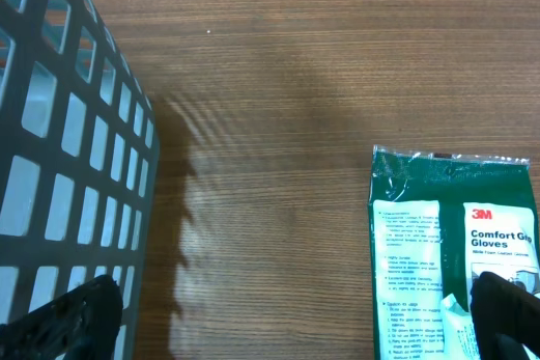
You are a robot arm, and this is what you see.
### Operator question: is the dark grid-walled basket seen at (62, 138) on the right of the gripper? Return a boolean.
false

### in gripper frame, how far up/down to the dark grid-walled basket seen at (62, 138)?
up: 2.3cm

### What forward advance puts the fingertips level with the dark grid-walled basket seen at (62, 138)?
~6.5cm

